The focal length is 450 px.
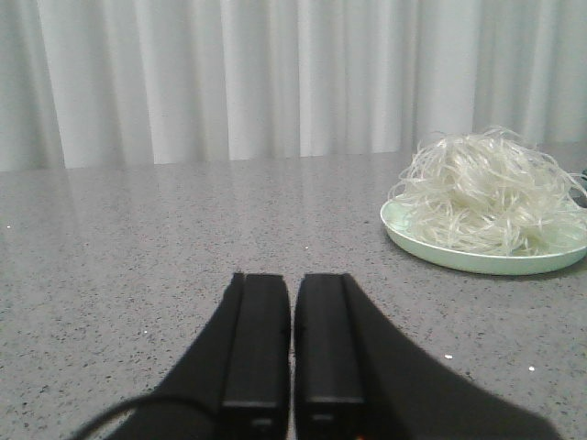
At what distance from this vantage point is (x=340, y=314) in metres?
0.098

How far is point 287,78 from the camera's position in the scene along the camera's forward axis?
76.5cm

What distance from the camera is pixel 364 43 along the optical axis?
750mm

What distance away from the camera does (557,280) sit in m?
0.339

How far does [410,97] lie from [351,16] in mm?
175

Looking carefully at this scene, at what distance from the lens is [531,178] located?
1.185 ft

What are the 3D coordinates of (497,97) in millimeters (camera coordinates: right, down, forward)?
(360, -181, 803)

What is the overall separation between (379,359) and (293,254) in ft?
1.089

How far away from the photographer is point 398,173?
25.72 inches

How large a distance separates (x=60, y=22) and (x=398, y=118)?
1.884 feet

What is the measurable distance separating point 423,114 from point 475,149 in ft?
1.465

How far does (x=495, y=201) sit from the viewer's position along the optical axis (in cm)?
36.6

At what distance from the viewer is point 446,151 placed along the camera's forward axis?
1.275 ft

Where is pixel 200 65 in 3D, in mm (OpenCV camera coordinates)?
(-158, -226, 761)

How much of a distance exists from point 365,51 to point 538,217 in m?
0.482

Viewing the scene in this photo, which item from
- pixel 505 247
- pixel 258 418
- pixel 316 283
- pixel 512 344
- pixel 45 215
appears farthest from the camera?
pixel 45 215

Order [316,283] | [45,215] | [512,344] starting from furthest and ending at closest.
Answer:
[45,215], [512,344], [316,283]

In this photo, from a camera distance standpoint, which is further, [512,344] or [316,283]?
[512,344]

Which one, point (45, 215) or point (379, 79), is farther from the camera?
point (379, 79)

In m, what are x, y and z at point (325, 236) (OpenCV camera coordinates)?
(0.030, 0.036, 0.442)

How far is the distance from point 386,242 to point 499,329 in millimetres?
147

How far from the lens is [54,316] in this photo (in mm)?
326
